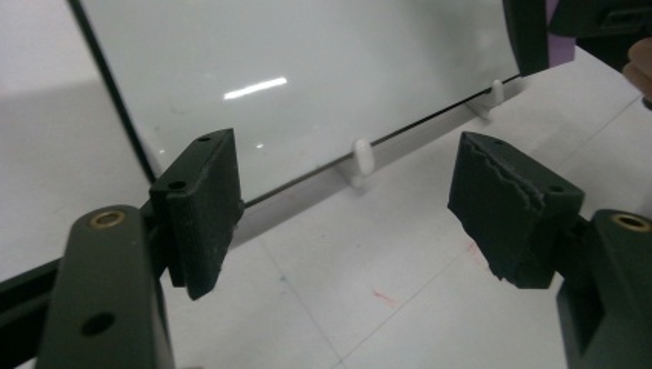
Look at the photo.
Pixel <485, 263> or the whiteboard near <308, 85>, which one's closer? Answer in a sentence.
Of the whiteboard near <308, 85> and pixel <485, 263>, nearest the camera position is the whiteboard near <308, 85>.
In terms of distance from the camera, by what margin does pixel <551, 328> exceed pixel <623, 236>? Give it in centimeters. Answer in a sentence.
Seen from the camera, pixel <551, 328> lies further off than pixel <623, 236> by about 13.6 centimeters.
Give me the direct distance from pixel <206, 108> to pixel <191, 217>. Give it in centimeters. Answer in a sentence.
Measured in 3D, the distance from pixel <206, 108> to pixel <191, 217> is 8.6 centimeters.
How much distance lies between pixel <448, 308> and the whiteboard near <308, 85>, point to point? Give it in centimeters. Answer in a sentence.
The actual distance between pixel <448, 308> and the whiteboard near <308, 85> is close to 14.9 centimeters.
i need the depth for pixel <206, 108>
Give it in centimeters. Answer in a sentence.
Seen from the camera, pixel <206, 108> lies at a depth of 14.8 centimeters.
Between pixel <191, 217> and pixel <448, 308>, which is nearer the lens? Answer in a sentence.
Of the two, pixel <448, 308> and pixel <191, 217>, the one nearest the camera is pixel <191, 217>.
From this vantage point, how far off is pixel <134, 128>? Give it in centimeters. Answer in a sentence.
Measured from the camera, pixel <134, 128> is 13.2 centimeters away.
